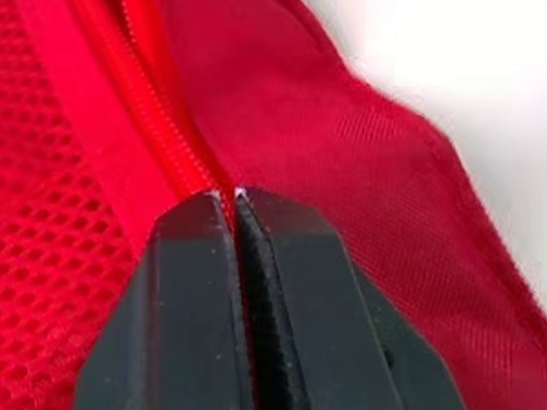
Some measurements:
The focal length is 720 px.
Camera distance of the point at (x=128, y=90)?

The point at (x=128, y=90) appears at a camera distance of 0.121 metres.

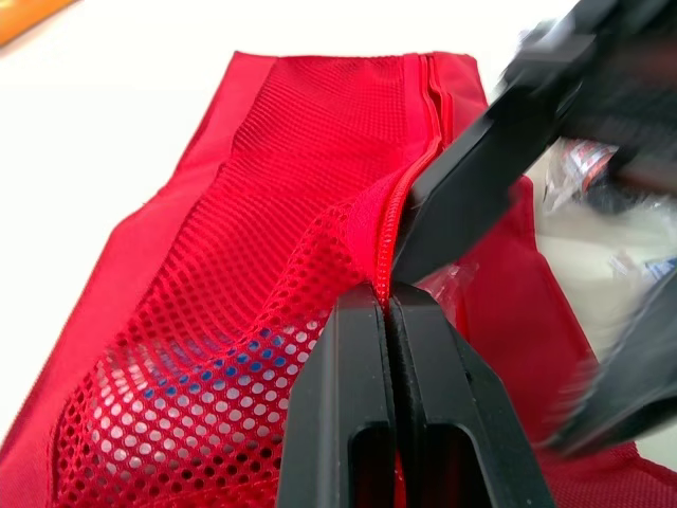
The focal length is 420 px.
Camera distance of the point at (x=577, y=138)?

The point at (x=577, y=138) appears at a camera distance of 0.110 metres.

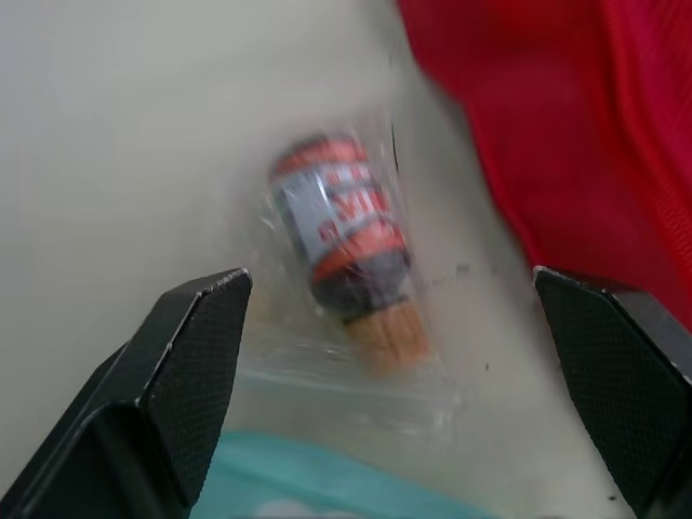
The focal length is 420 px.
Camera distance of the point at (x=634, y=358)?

The point at (x=634, y=358) appears at a camera distance of 0.065 metres.

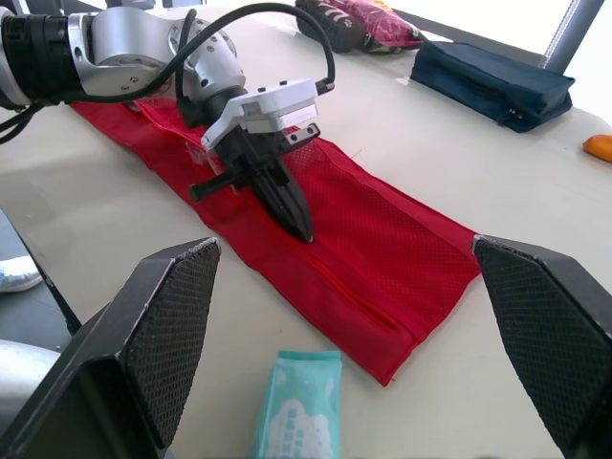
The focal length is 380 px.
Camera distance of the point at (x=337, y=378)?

The point at (x=337, y=378) appears at a camera distance of 0.214 metres.

